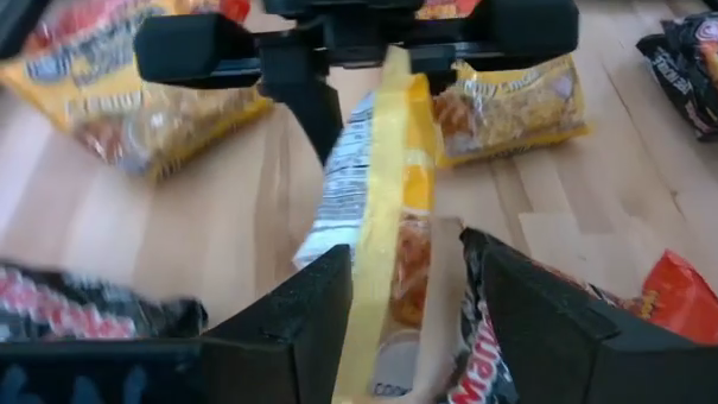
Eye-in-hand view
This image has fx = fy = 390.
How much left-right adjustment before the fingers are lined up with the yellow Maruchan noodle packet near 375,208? 0.5 in to the left
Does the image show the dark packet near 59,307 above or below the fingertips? Below
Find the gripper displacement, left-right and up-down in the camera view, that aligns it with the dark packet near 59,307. 7.0 in to the left and 2.6 in down
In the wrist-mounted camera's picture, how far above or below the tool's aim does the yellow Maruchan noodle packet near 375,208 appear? 0.4 in up
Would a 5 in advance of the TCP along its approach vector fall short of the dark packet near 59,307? No
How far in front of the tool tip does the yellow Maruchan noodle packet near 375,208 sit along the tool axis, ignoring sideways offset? ~0.5 in
